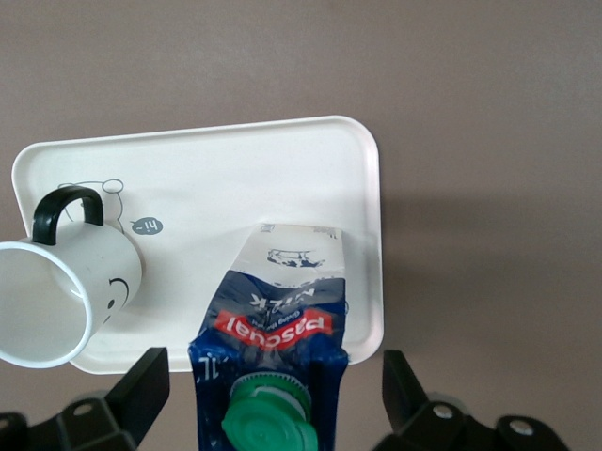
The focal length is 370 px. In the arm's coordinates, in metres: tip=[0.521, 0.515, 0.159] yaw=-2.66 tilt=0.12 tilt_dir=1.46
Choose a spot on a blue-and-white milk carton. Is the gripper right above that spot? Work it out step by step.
Blue-and-white milk carton: pixel (277, 310)
Going straight down, the gripper lands at: (279, 359)
Error right in the image ≈ -0.003 m
Error up in the image ≈ 0.016 m
Image right, in the arm's axes = (cos(yaw), sin(yaw)) = (cos(-2.66), sin(-2.66)) = (-0.886, -0.463)
Image up, in the arm's axes = (-sin(yaw), cos(yaw)) = (0.463, -0.886)
Move = error right * image right + error up * image up = -0.003 * (-0.886, -0.463) + 0.016 * (0.463, -0.886) = (0.010, -0.013) m
Target = tip + move = (0.521, 0.515) + (0.010, -0.013) = (0.531, 0.502) m
Length of the move = sqrt(0.010^2 + (-0.013)^2) = 0.016 m
Lined up (within 0.02 m)? 0.016 < 0.02, so yes
